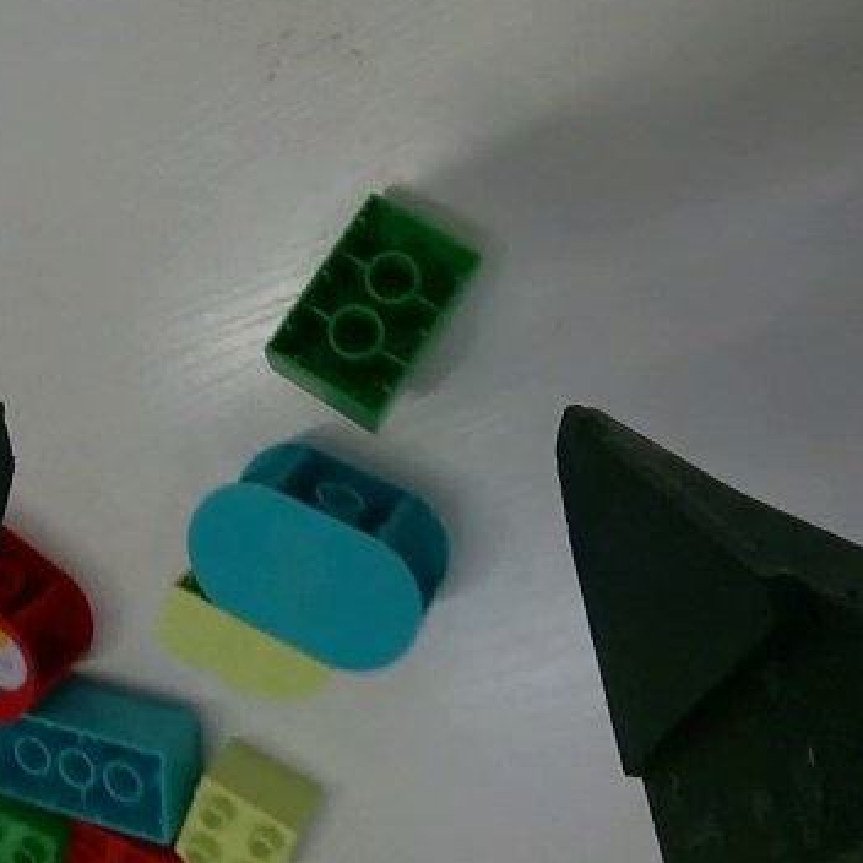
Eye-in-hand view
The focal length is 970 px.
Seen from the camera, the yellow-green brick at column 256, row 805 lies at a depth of 27 cm.
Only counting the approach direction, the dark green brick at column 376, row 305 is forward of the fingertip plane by 7 cm.
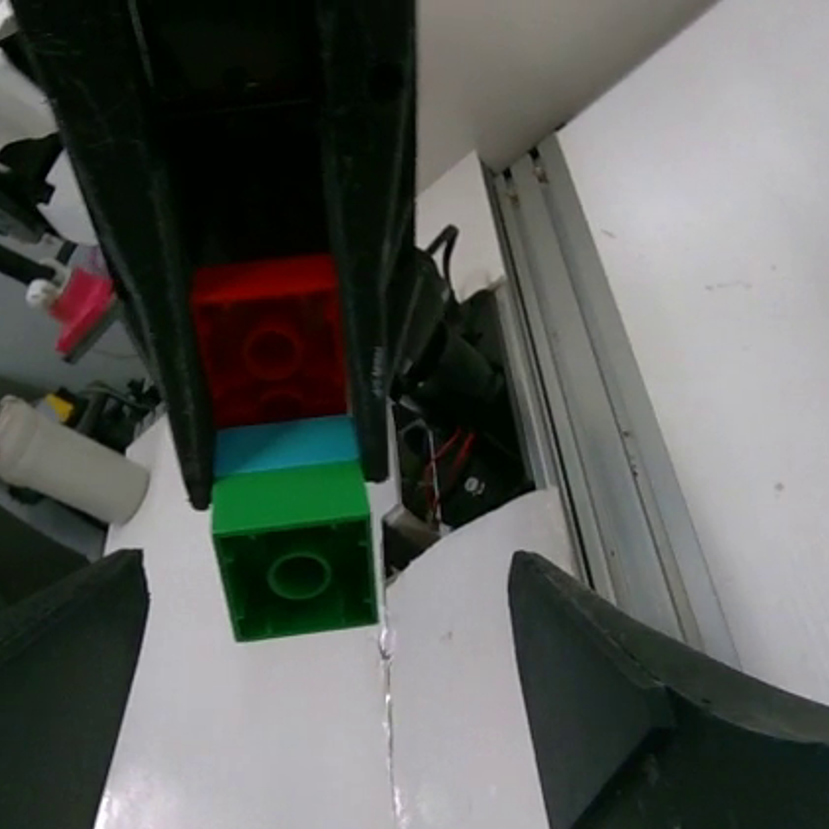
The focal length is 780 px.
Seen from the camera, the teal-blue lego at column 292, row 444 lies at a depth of 17 cm.
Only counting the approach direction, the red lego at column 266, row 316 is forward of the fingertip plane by 5 cm.
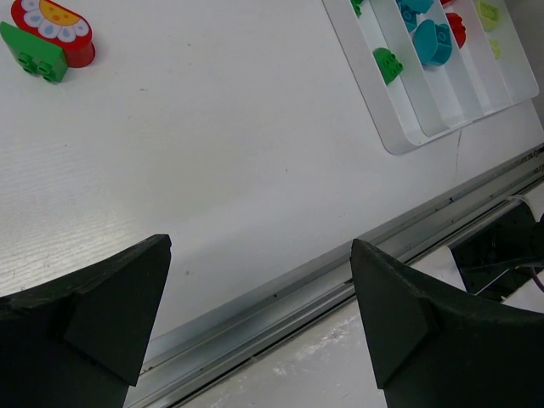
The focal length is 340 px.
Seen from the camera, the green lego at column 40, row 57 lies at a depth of 28 cm.
